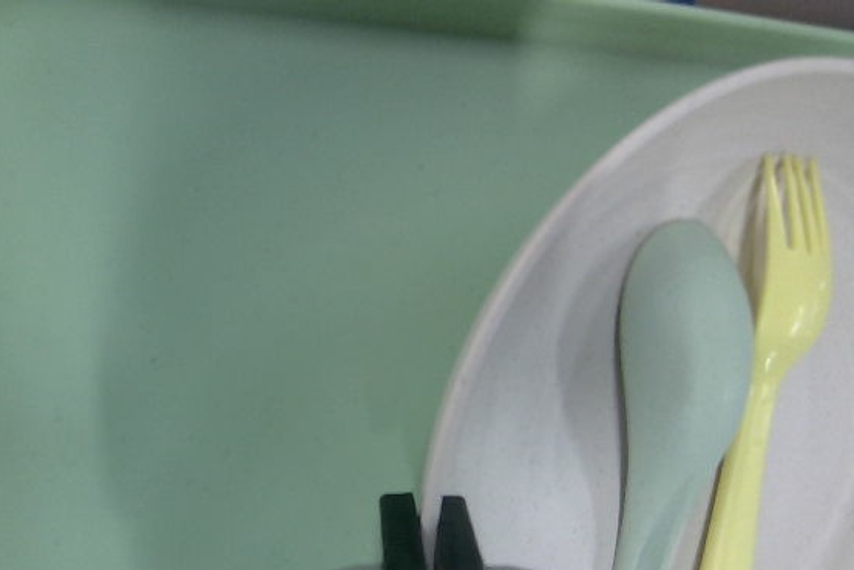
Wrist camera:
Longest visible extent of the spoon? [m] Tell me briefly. Roughly 0.09 metres.
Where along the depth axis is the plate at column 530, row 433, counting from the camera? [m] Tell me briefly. Approximately 0.19 metres.
